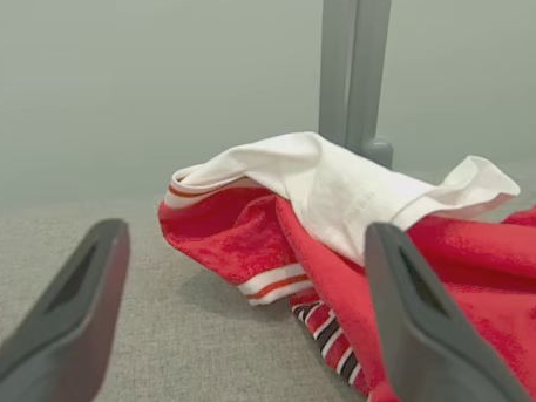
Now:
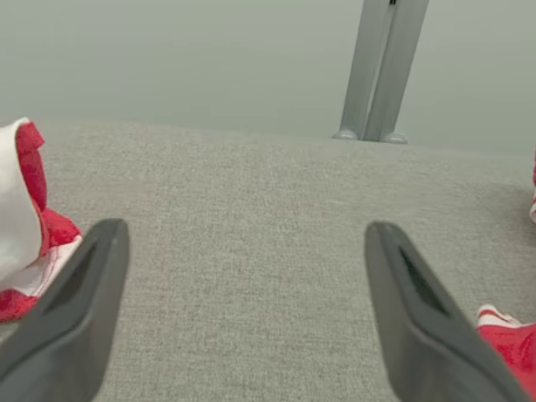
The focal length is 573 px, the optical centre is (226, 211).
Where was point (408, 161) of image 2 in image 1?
hidden
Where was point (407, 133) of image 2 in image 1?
[390, 134]
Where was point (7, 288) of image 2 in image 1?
out of view
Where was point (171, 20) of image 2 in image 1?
[118, 60]
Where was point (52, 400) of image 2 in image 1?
on the gripper
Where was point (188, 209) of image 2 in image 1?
[178, 331]
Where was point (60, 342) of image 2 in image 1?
on the gripper
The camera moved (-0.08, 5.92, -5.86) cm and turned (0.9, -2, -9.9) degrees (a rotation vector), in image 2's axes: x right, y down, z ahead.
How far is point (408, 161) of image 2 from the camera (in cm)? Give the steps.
Match in image 1: hidden, so can't triangulate
Depth by eye ≈ 41.9 cm
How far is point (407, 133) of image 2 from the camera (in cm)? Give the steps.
Match in image 1: (390, 134)
Lens distortion: small
With the camera's turn undone = (390, 134) rotated by (-0.9, 2, 9.9) degrees = (422, 174)
Shift in y = 174 − 133 = 41 px
Pixels from centre = 174 − 211 = -37 px
Depth = (focal length × move down − pixels from centre × move ahead) ÷ shift = (573 × 5.92 − (-37) × (-5.86)) ÷ 41 = (3392.16 − 216.82) ÷ 41 = 3175.34 ÷ 41 = 77.4 cm
